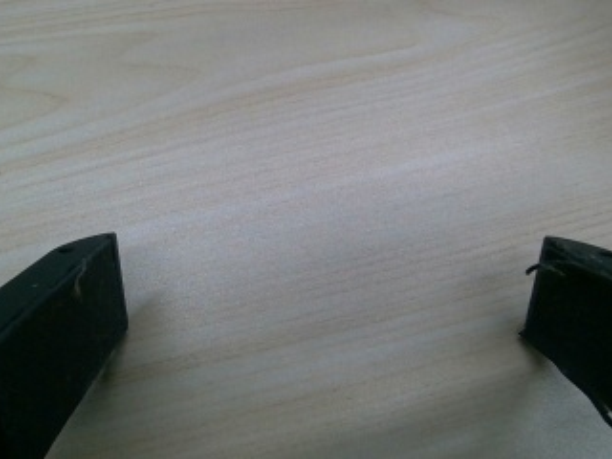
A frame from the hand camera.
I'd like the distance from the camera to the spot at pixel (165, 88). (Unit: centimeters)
Close to 12.8 centimeters.
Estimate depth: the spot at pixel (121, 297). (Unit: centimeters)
8.4 centimeters from the camera.
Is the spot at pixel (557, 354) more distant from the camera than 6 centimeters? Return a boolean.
true
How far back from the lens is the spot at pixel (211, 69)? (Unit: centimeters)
The depth is 13.2 centimeters.
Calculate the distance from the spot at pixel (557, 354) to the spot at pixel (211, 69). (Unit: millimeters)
About 120 millimeters.
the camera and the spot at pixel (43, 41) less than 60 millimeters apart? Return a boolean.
false
